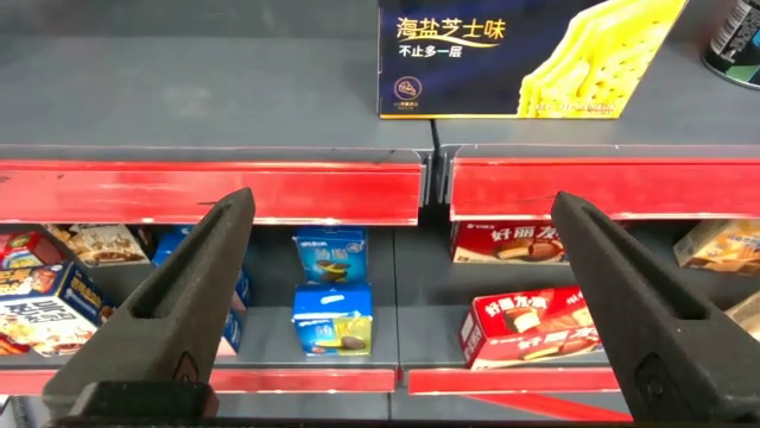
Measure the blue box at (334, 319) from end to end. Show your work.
Physical size ≈ 9.9 cm
Opposite edges: (292, 319), (372, 319)
Size in the image = 372 - 292 = 80 px
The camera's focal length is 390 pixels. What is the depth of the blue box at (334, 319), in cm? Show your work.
Distance from the camera = focal length * physical size / size in the image = 390 * 9.9 / 80 = 48.3 cm
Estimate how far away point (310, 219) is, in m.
0.252
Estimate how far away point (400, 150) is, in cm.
23.7
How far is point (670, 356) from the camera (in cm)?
7.4
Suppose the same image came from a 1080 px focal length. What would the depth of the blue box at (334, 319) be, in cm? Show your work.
Distance from the camera = focal length * physical size / size in the image = 1080 * 9.9 / 80 = 133.7 cm
